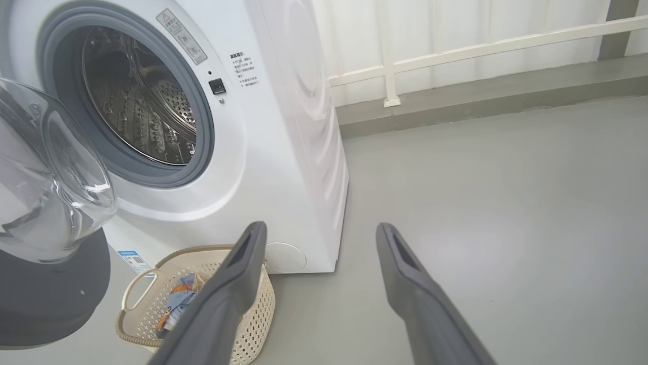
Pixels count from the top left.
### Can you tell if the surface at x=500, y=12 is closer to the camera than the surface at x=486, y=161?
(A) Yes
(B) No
B

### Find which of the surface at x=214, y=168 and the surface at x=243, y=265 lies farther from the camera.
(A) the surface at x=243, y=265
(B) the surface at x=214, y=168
B

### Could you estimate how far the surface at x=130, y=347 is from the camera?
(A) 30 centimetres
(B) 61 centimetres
B

